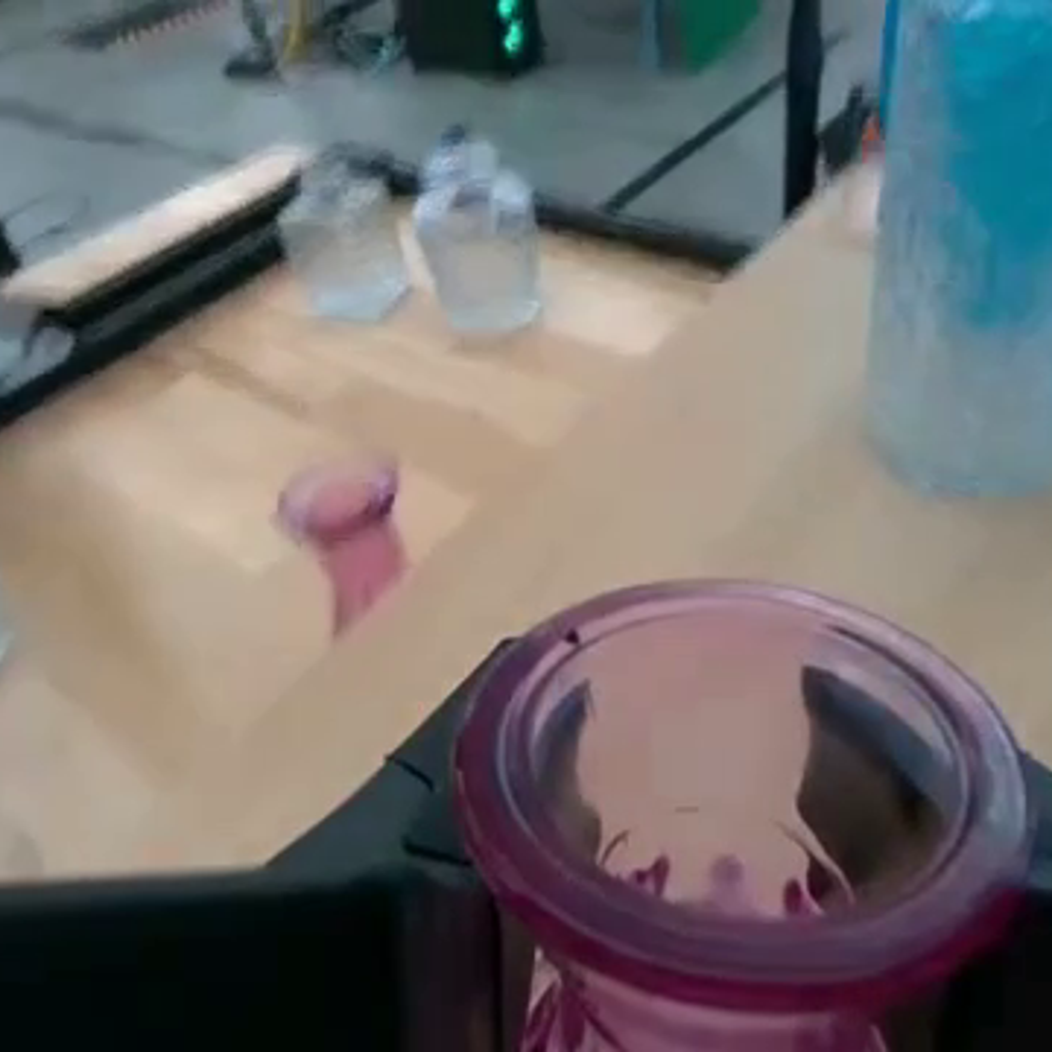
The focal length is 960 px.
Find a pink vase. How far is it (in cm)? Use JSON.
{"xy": [743, 793], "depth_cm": 9.0}
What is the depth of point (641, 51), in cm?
339.5
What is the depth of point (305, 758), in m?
0.21
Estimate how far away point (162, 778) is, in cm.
37.9
